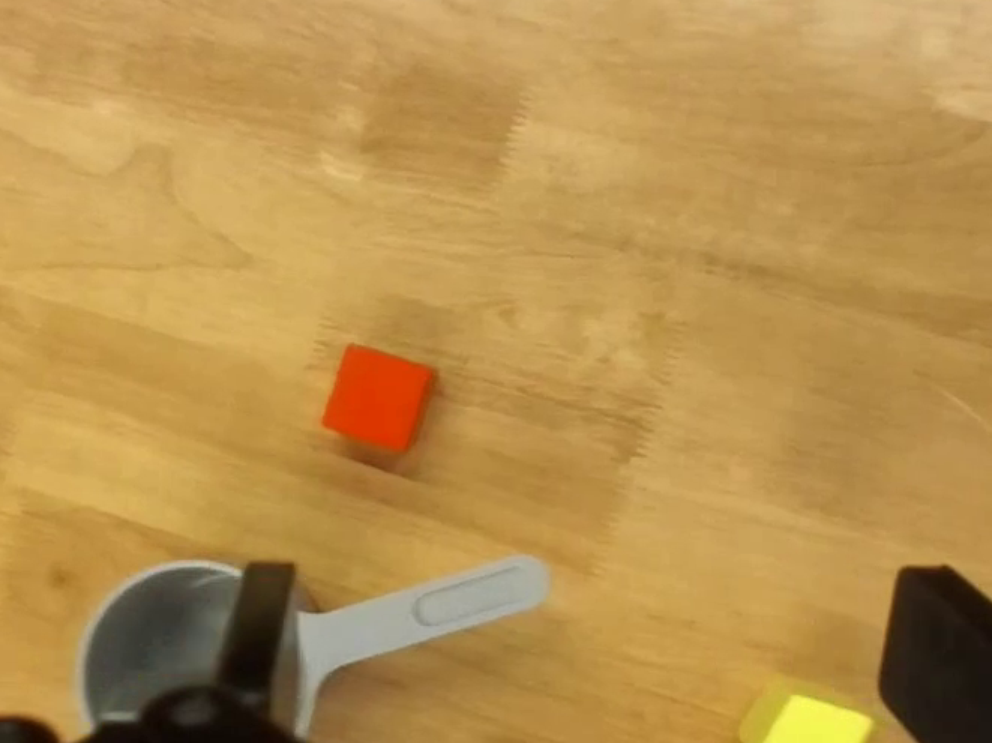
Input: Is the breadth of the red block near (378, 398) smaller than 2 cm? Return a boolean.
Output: false
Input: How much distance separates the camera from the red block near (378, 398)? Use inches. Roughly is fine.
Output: Estimated at 16 in.
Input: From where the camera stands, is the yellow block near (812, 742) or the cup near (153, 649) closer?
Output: It looks like the yellow block is nearer.
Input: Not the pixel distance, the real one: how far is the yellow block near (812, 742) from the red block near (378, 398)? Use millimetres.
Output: Best guess: 194 mm.
